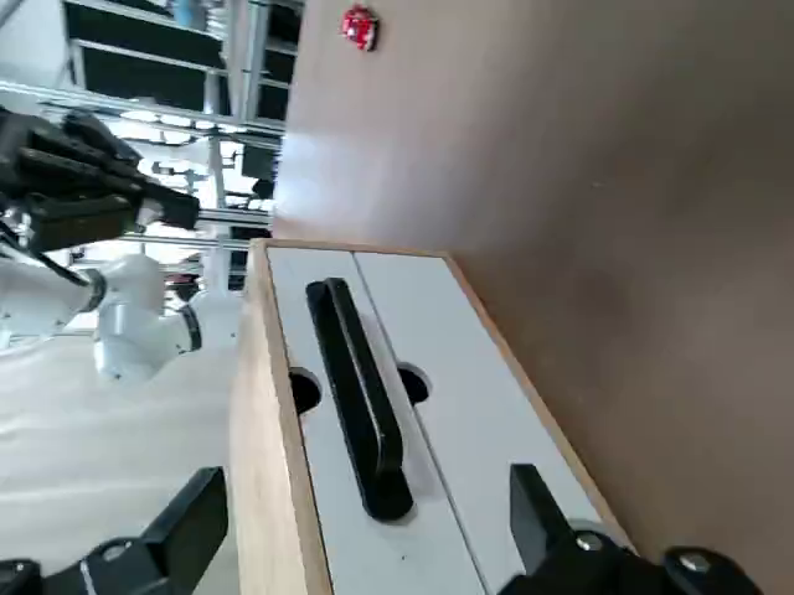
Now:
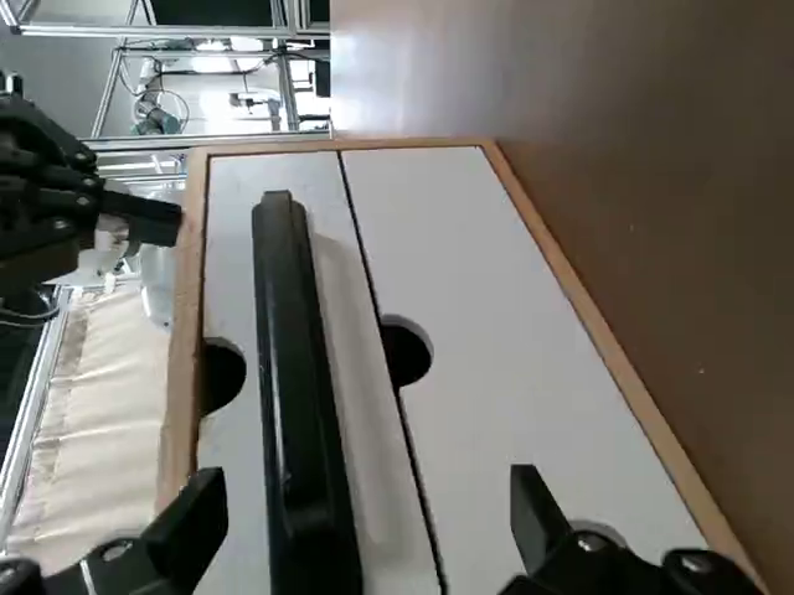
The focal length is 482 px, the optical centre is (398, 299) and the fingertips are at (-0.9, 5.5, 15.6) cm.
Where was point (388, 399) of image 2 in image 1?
[409, 409]
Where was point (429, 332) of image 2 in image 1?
[427, 374]
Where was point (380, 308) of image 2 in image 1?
[396, 357]
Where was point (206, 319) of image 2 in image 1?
[289, 355]
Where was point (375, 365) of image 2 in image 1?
[398, 389]
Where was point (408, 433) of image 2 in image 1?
[423, 428]
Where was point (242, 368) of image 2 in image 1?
[315, 387]
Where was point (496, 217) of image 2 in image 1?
[458, 306]
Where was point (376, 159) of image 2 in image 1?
[378, 260]
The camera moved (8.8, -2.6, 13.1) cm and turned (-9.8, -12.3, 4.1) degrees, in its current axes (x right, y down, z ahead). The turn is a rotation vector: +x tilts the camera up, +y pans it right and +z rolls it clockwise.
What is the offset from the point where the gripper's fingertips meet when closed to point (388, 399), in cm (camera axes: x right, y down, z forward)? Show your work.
Match in image 1: (409, 409)
Lens distortion: small
Without the rotation = (409, 409) rotated by (9.8, 12.3, -4.1) degrees = (518, 322)
Disparity in x = 518 - 388 = 130 px
Pixels from centre = 518 - 398 = 120 px
Depth = (focal length * move right - pixels from centre * move ahead) / disparity = (482 * 8.8 - 120 * 13.1) / 130 = (4241.6 - 1572) / 130 = 2669.6 / 130 = 20.5 cm
Right of the camera = (x - centre x) * depth / focal length = (388 - 398) * 20.5 / 482 = -0.4 cm
Down from the camera = (y - centre y) * depth / focal length = (399 - 299) * 20.5 / 482 = 4.3 cm
Offset = (right, down, depth) - fingertips = (-0.4, 4.3, 20.5) - (-0.9, 5.5, 15.6) = (0.5, -1.2, 4.9) cm
Between the fingers? no
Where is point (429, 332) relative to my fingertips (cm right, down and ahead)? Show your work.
Match in image 1: (427, 374)
Lens distortion: small
Without the rotation = (427, 374) rotated by (9.8, 12.3, -4.1) degrees = (536, 286)
Disparity in x = 536 - 429 = 107 px
Pixels from centre = 536 - 398 = 138 px
Depth = (focal length * move right - pixels from centre * move ahead) / disparity = (482 * 8.8 - 138 * 13.1) / 107 = (4241.6 - 1807.8) / 107 = 2433.8 / 107 = 22.7 cm
Right of the camera = (x - centre x) * depth / focal length = (429 - 398) * 22.7 / 482 = 1.5 cm
Down from the camera = (y - centre y) * depth / focal length = (332 - 299) * 22.7 / 482 = 1.6 cm
Offset = (right, down, depth) - fingertips = (1.5, 1.6, 22.7) - (-0.9, 5.5, 15.6) = (2.4, -3.9, 7.1) cm
Between the fingers? no
